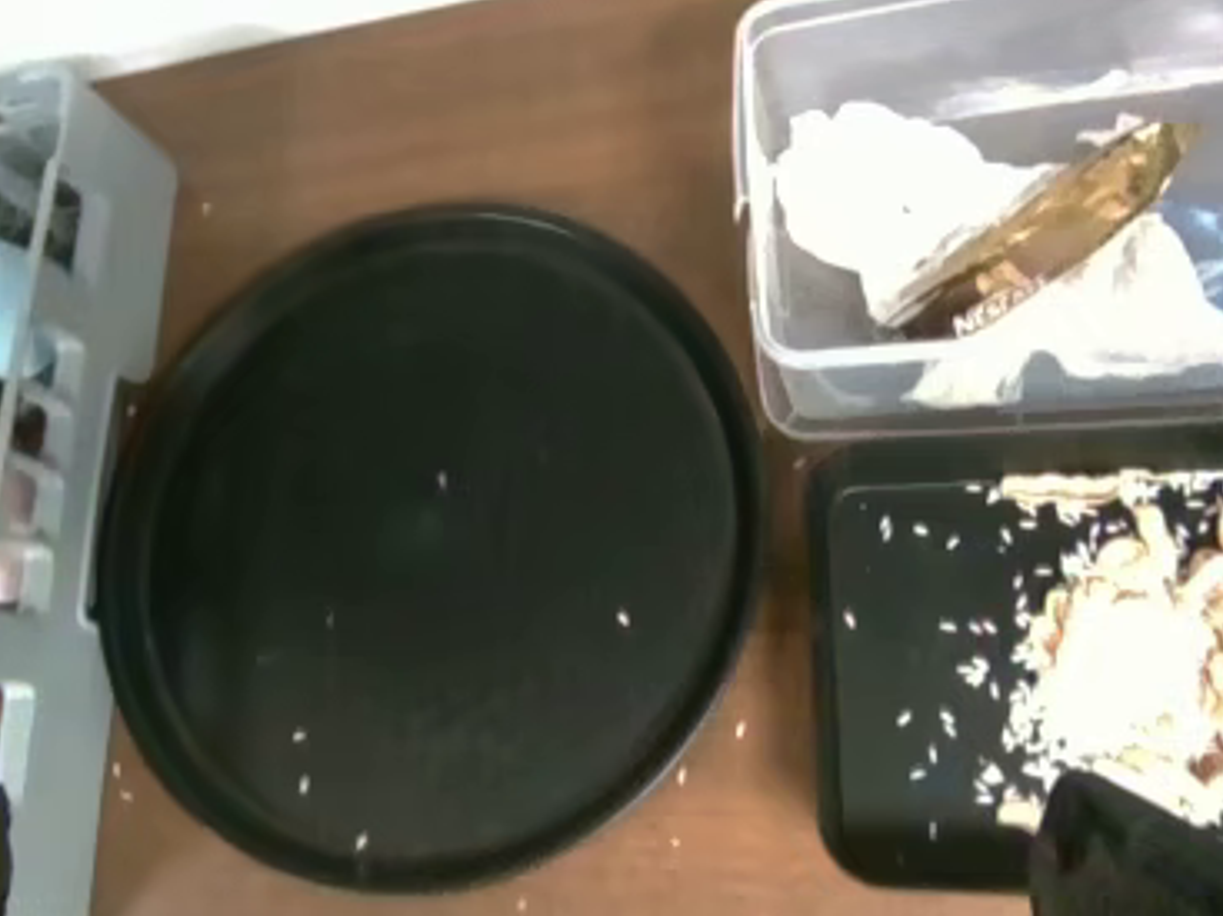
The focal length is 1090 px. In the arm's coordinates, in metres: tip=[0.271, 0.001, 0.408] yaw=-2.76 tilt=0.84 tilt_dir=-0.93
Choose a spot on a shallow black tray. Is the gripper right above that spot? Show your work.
Shallow black tray: pixel (911, 831)
Going straight down, the gripper lands at: (776, 846)
Error right in the image ≈ 0.056 m
Error up in the image ≈ 0.006 m
Image right, in the arm's axes = (cos(yaw), sin(yaw)) = (cos(-2.76), sin(-2.76)) = (-0.928, -0.372)
Image up, in the arm's axes = (-sin(yaw), cos(yaw)) = (0.372, -0.928)
Move = error right × image right + error up × image up = 0.056 × (-0.928, -0.372) + 0.006 × (0.372, -0.928) = (-0.050, -0.026) m
Target = tip + move = (0.271, 0.001) + (-0.050, -0.026) = (0.221, -0.025) m
Length of the move = √((-0.050)² + (-0.026)²) = 0.056 m
Lined up (within 0.02 m)? 0.056 ≥ 0.02, so no
